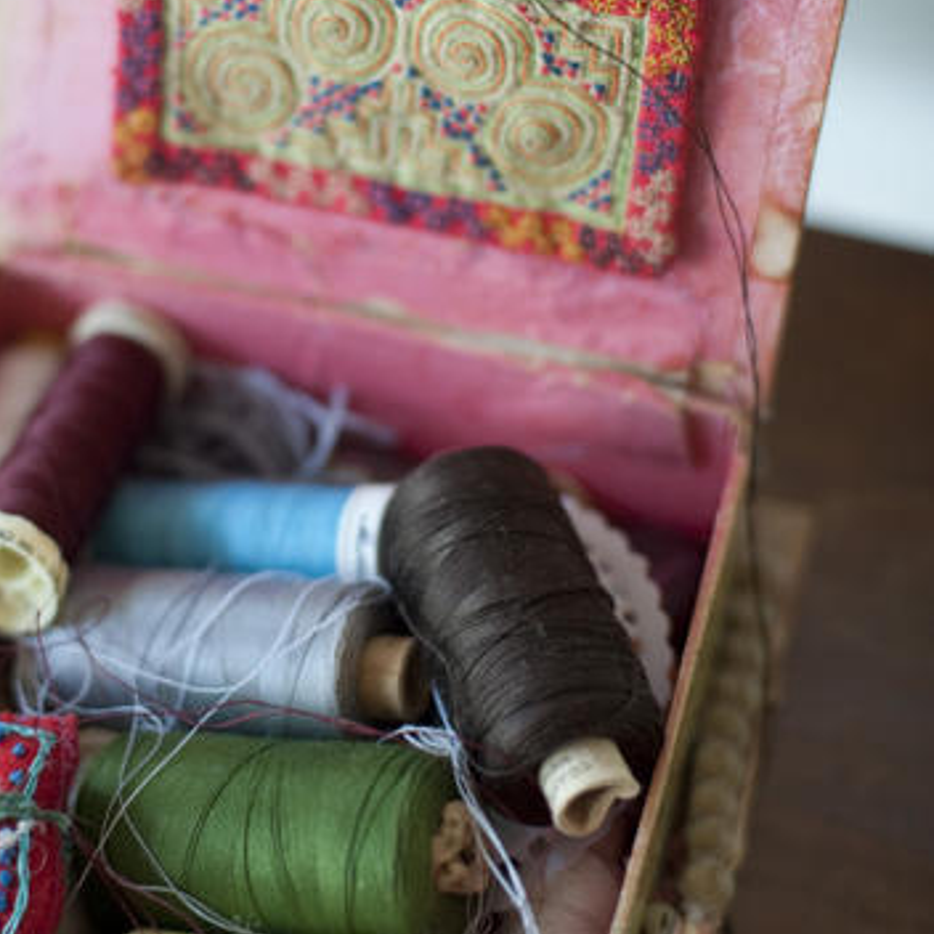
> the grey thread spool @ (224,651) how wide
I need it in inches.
0.9
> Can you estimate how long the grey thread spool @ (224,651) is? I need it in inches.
2.4
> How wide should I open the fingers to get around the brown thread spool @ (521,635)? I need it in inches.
1.0
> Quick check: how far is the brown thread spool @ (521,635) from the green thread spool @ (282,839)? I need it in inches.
1.8
